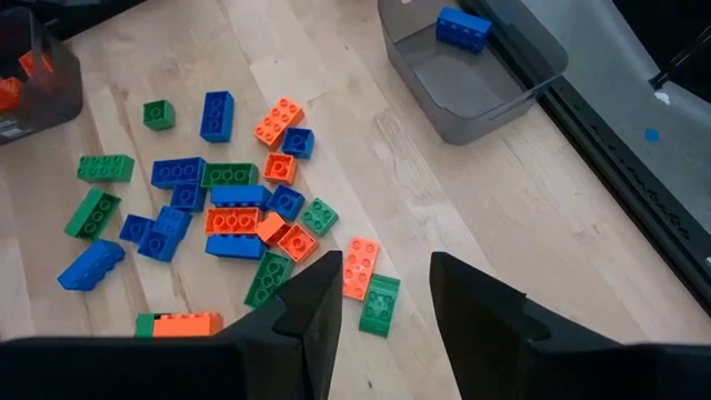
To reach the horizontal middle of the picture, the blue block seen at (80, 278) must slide right.
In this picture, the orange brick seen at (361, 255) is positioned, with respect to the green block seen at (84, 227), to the right.
